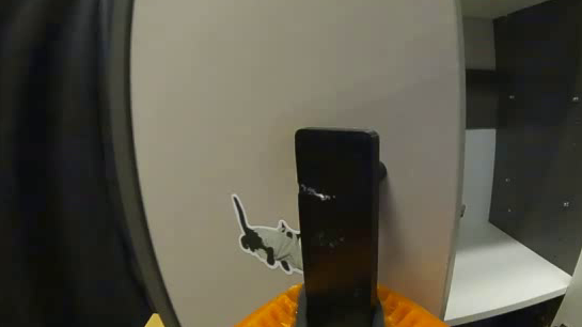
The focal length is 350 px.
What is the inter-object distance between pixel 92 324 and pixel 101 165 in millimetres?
492

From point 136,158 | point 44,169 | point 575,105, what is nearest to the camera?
point 136,158

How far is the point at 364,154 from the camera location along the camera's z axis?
9.8cm

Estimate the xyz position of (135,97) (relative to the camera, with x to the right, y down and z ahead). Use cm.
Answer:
(-12.3, -5.5, 24.2)

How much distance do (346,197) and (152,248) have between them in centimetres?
23.7

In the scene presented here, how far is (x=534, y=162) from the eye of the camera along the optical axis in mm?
409

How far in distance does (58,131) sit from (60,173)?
4.39 inches

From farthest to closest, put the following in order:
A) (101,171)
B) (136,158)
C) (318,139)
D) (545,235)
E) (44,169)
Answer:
(101,171) > (44,169) > (545,235) > (136,158) > (318,139)

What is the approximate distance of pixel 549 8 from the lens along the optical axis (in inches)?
12.63

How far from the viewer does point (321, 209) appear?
10.9 centimetres

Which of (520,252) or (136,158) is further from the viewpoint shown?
(520,252)

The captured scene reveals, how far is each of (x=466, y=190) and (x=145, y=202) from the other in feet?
1.668

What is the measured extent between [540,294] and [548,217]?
0.129m

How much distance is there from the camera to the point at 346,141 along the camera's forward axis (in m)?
0.099

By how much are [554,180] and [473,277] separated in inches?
7.50

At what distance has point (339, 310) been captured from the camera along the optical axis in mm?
117

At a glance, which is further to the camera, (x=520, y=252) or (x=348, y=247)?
(x=520, y=252)

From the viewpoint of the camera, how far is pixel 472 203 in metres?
0.546

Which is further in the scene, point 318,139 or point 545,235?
point 545,235

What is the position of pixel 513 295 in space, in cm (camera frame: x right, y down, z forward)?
(27.1, 19.9, 33.6)

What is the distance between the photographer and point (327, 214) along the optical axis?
0.108 meters

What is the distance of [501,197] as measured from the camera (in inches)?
19.76

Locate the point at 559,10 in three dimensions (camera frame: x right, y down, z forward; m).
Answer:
(0.349, -0.227, 0.303)
